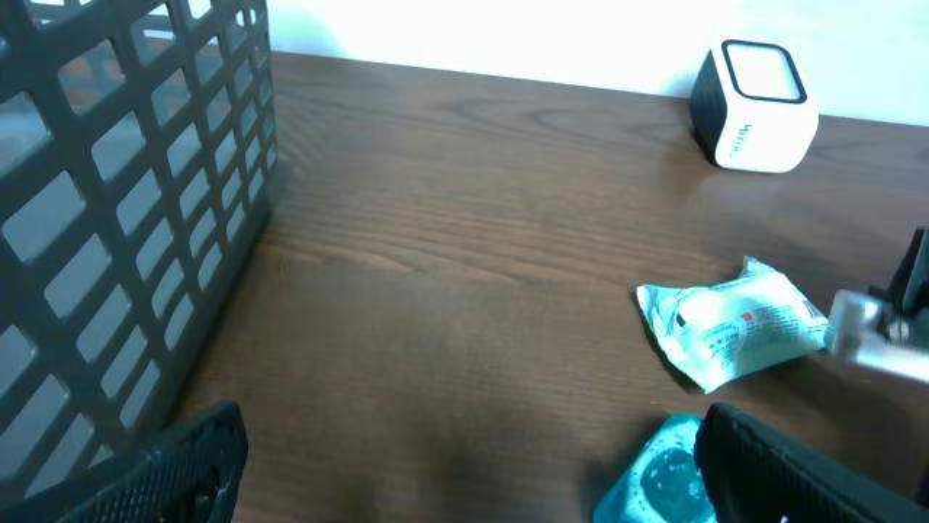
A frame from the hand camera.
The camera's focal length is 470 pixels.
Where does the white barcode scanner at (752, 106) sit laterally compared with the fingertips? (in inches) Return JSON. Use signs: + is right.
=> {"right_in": 10.0}
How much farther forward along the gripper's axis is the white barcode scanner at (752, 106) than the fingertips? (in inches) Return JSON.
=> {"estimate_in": 14.4}
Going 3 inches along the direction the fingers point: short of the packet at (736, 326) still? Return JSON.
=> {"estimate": true}
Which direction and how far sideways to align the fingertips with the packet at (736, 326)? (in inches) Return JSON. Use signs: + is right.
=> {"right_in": 6.3}
